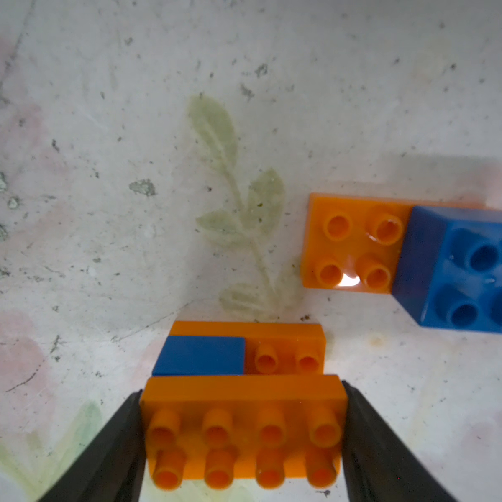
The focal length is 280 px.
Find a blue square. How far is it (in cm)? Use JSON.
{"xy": [201, 356], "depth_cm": 10.3}
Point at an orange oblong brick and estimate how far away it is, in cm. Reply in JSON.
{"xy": [244, 434], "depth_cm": 8.4}
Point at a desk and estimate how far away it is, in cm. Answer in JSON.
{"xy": [59, 174], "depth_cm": 10.6}
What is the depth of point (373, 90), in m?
0.09
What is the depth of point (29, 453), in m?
0.15
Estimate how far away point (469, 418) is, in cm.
13.1
